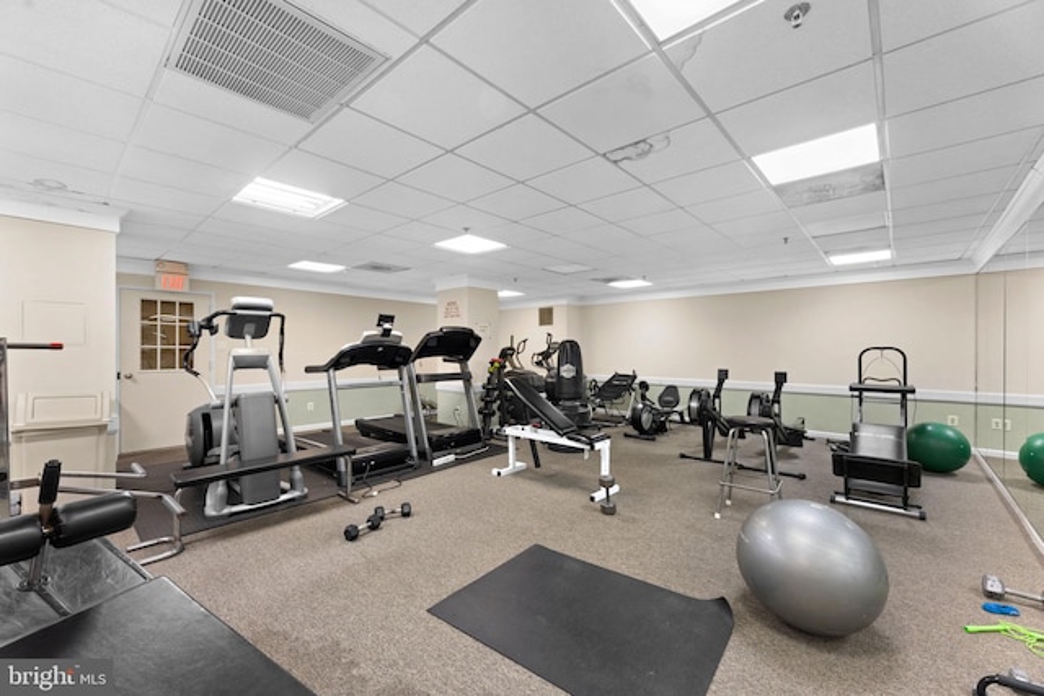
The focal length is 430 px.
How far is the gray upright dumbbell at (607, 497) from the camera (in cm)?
354.0
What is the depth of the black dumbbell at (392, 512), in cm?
339.3
